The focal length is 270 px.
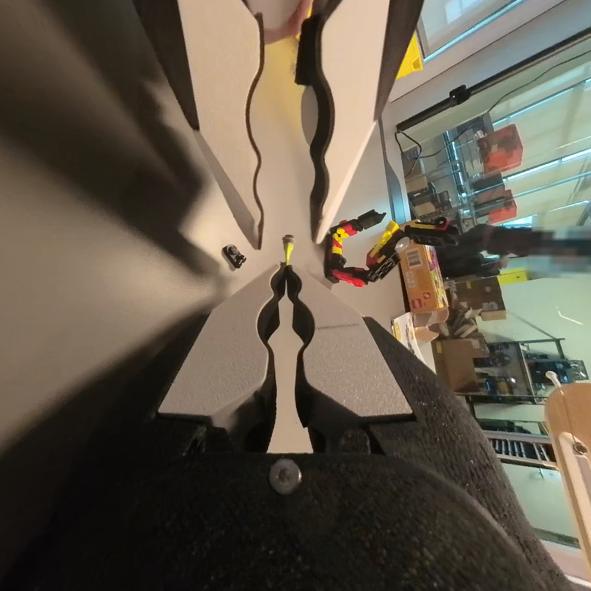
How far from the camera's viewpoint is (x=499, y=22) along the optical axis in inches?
95.40

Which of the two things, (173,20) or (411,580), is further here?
(173,20)

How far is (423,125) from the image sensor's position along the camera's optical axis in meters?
3.105

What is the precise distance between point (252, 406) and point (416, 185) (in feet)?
13.498

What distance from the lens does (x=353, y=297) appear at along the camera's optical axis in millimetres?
296

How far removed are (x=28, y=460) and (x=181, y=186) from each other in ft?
0.411

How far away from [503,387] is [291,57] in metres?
5.970

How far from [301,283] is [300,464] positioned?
0.243 feet

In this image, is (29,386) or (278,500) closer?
(278,500)

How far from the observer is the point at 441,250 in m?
3.841

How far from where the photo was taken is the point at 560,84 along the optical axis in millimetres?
3085

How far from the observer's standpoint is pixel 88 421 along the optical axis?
0.092 metres

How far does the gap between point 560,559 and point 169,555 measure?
4.509 meters

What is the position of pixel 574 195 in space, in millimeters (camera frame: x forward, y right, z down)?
(5085, 5163, -1858)

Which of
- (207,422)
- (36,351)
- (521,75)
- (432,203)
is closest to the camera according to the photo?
(207,422)

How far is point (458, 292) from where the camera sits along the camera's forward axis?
3628 millimetres

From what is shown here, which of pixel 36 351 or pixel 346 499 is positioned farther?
pixel 36 351

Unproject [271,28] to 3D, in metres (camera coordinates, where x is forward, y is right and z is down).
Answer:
(0.120, -0.011, -0.122)

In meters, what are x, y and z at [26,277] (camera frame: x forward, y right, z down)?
(0.085, -0.088, -0.006)

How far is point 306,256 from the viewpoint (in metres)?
0.231

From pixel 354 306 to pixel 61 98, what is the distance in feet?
0.865

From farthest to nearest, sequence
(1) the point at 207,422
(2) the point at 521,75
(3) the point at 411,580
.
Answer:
(2) the point at 521,75
(1) the point at 207,422
(3) the point at 411,580

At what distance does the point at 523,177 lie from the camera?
15.023 feet
